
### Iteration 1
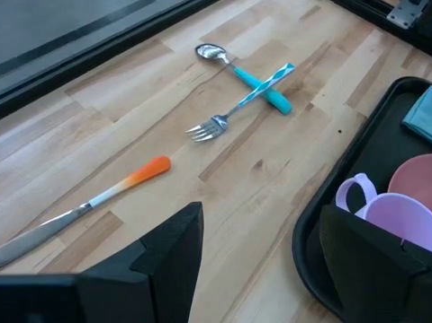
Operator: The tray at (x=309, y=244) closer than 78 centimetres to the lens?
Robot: yep
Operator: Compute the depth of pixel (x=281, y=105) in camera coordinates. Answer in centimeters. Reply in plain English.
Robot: The camera is 42.9 centimetres from pixel (x=281, y=105).
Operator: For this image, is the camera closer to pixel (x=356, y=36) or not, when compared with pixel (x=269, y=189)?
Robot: nope
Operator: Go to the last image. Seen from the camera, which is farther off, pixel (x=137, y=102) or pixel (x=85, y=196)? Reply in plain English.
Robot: The more distant is pixel (x=137, y=102).
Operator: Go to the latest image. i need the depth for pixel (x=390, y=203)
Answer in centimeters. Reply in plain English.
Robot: Approximately 27.1 centimetres.

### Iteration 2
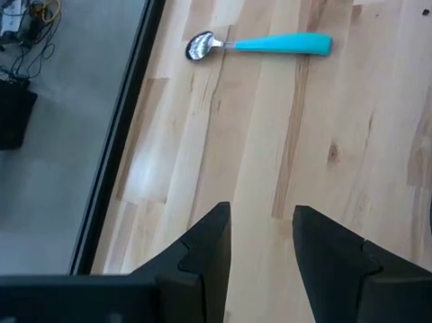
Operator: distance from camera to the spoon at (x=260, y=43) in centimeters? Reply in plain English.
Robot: About 31.8 centimetres.
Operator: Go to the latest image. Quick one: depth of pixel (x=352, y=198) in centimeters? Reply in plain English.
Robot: Depth: 24.2 centimetres.
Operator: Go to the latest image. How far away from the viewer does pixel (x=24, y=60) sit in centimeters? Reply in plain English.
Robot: 277.7 centimetres.
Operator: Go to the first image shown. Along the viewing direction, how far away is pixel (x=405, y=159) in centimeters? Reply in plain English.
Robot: Somewhere near 41.5 centimetres.
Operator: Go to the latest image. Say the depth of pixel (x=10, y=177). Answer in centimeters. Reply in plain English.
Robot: About 241.4 centimetres from the camera.
